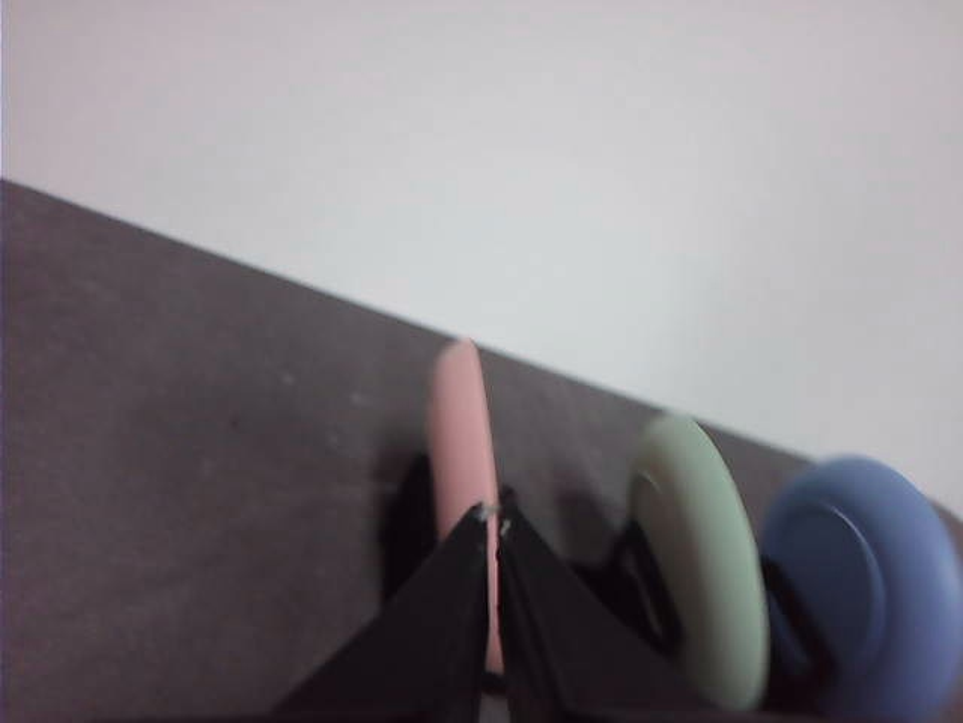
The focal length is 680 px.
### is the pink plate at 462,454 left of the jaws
Yes.

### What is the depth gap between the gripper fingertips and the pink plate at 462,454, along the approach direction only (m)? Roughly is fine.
Around 0.19 metres.

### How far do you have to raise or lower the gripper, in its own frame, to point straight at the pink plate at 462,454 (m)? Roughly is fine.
0.09 metres down.

